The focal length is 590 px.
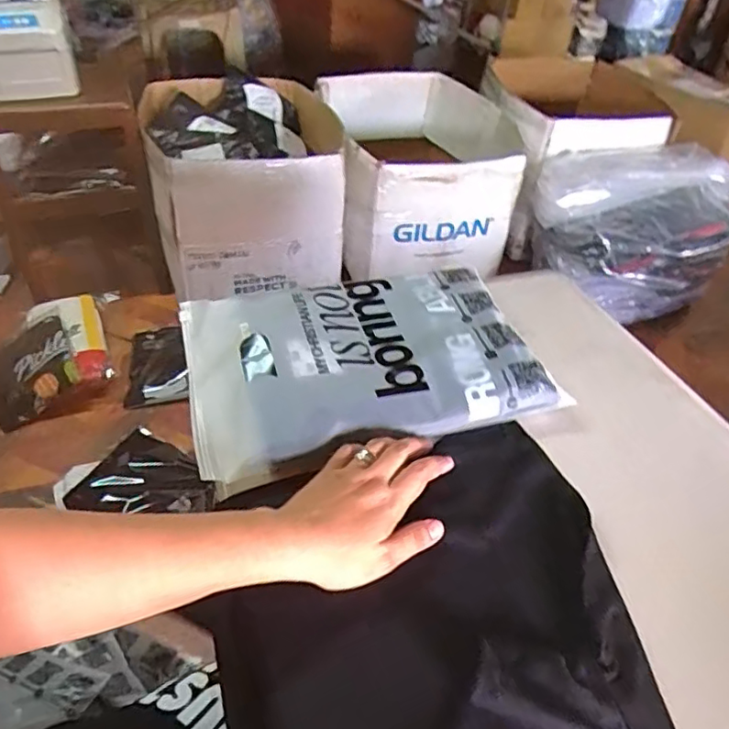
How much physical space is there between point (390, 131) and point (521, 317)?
60.17 inches

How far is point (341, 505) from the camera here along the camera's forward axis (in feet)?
1.456

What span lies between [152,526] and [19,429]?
1.181m

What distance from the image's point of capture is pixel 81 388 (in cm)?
139.8

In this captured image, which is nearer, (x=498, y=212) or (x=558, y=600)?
(x=558, y=600)

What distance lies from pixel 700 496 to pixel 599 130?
4.741 feet

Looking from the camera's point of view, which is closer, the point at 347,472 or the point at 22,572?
the point at 22,572

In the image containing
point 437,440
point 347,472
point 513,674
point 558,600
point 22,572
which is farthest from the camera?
point 437,440

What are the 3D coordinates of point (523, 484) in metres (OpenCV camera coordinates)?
(0.134, 0.102, 0.504)

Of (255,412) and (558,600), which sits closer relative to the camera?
(558,600)

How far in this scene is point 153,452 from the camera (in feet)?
4.165

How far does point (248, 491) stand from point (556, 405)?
0.964 ft

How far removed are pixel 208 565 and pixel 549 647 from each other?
235 millimetres

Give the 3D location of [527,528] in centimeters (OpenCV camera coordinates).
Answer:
(13.0, 13.1, 47.3)

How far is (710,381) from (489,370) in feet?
4.589

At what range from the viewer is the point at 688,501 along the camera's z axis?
1.770 feet

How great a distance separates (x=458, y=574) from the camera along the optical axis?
442 mm

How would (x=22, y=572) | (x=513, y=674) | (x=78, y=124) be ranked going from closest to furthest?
(x=22, y=572)
(x=513, y=674)
(x=78, y=124)

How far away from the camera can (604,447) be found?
0.564 meters

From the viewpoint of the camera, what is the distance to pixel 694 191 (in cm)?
163.8

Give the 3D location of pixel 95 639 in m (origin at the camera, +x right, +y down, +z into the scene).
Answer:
(-0.417, 0.426, 0.917)

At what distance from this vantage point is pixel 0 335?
1.504m

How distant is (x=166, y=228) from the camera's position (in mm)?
1365
